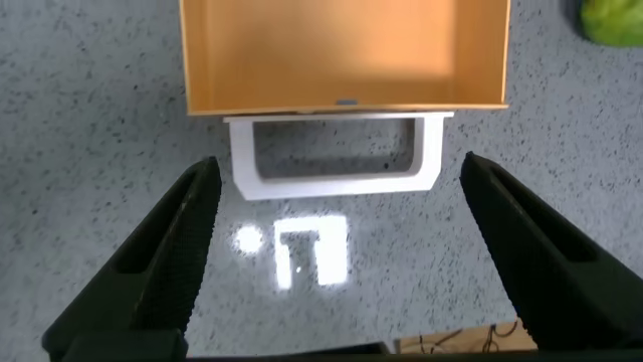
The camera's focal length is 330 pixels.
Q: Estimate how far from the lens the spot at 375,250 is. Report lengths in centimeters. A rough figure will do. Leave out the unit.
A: 27
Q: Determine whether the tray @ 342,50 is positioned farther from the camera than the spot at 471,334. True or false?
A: False
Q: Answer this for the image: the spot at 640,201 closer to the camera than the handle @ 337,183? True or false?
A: False
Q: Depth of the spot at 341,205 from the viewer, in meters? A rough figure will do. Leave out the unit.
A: 0.26
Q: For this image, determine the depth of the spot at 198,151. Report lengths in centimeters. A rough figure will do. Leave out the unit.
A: 24
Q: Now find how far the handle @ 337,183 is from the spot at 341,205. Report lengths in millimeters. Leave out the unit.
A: 43
